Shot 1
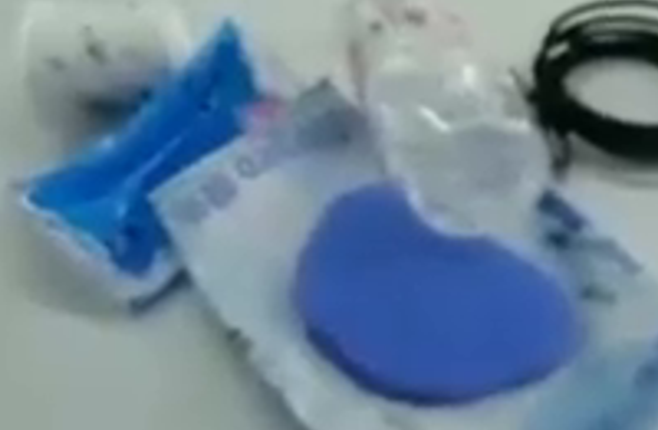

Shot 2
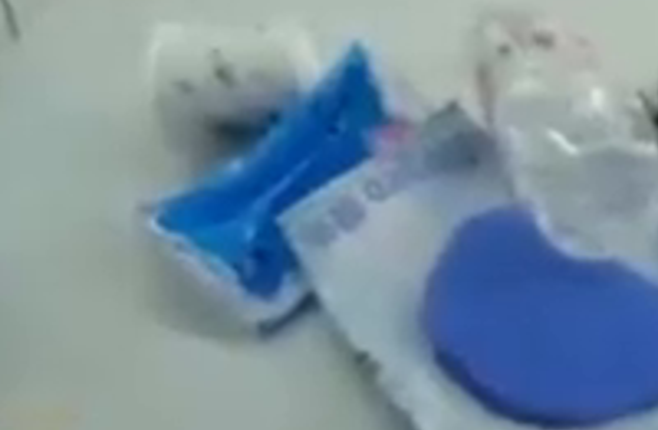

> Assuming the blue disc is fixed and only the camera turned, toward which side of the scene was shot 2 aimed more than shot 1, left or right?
Left
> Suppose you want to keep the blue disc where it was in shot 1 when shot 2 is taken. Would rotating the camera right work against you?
No
